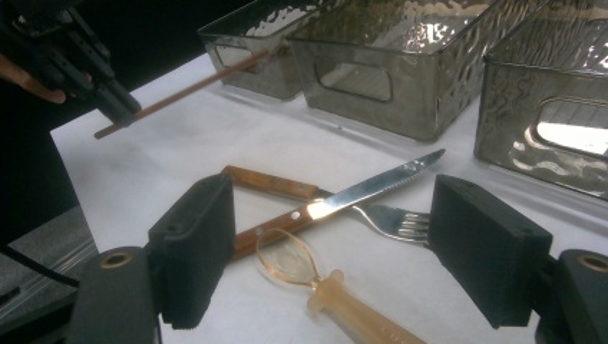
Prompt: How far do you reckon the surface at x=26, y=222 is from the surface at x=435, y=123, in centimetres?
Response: About 156.2 centimetres, straight-line.

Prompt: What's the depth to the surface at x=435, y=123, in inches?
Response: The depth is 9.5 inches.

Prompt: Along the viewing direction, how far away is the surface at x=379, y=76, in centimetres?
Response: Roughly 26.8 centimetres from the viewpoint.

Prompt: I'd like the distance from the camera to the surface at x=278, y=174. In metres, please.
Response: Roughly 0.272 metres.

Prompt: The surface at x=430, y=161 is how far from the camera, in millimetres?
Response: That's 222 millimetres.

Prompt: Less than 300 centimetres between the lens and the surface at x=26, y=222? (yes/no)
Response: yes

